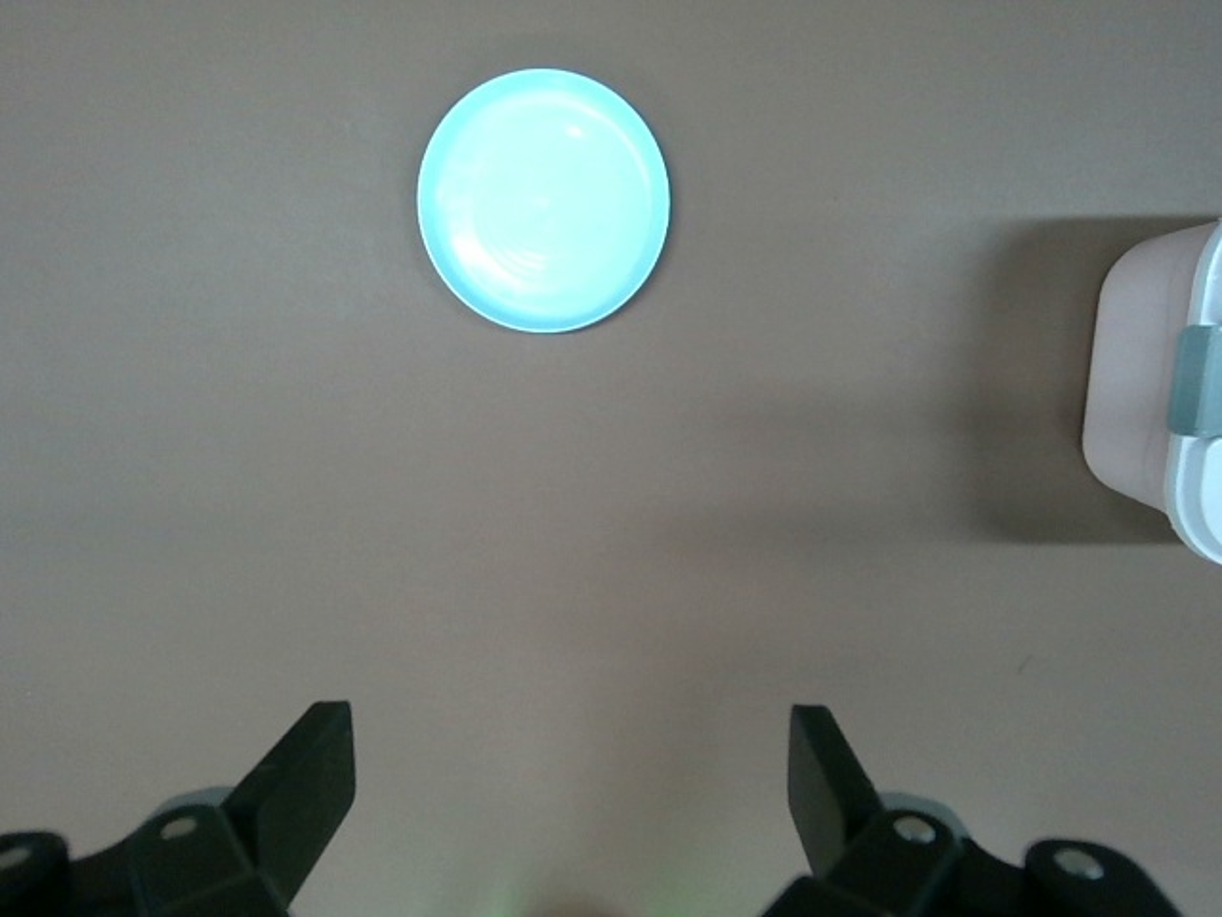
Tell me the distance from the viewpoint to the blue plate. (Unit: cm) 55.4 cm
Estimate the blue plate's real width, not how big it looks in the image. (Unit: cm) 18.5 cm
